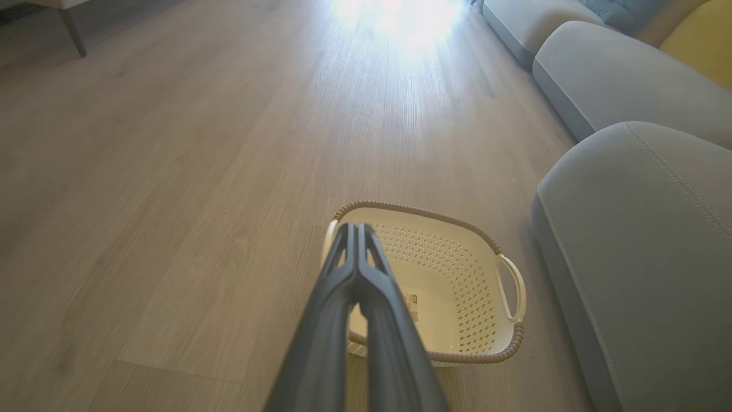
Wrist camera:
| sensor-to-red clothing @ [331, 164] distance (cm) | Not visible |
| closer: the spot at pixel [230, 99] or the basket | basket |
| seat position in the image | [640, 240] |
